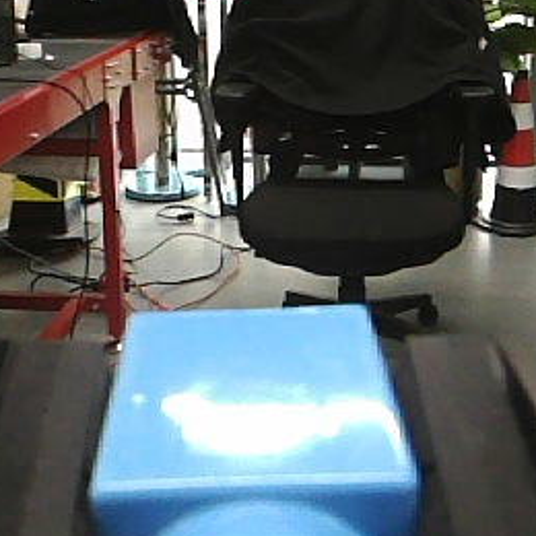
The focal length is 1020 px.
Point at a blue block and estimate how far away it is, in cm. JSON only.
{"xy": [256, 483], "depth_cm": 8.2}
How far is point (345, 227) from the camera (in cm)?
205.6
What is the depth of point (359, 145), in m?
2.350
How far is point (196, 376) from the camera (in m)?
0.096
